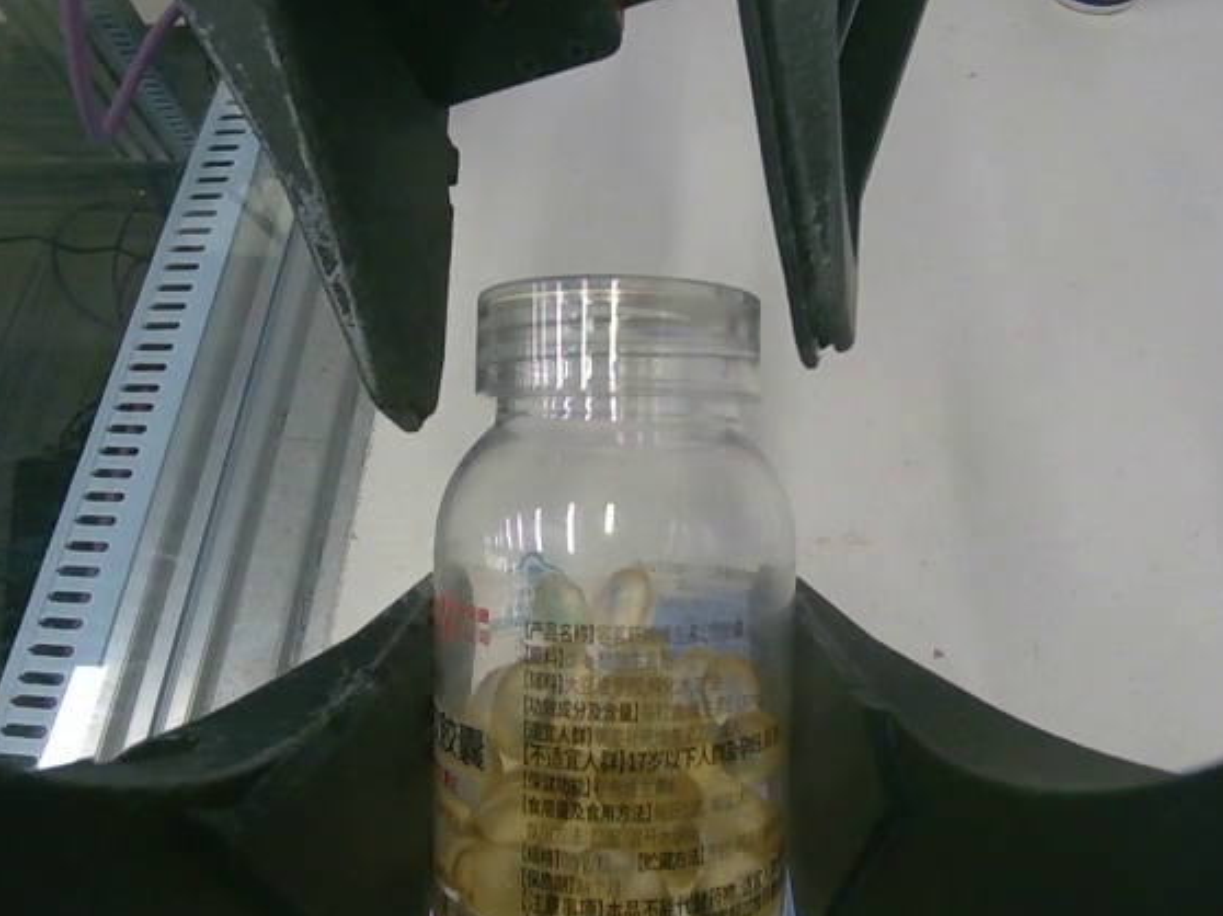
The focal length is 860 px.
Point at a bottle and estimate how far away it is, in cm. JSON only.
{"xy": [616, 537], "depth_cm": 10.1}
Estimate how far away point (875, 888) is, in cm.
8.5
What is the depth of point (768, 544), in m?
0.110
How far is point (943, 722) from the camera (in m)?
0.084
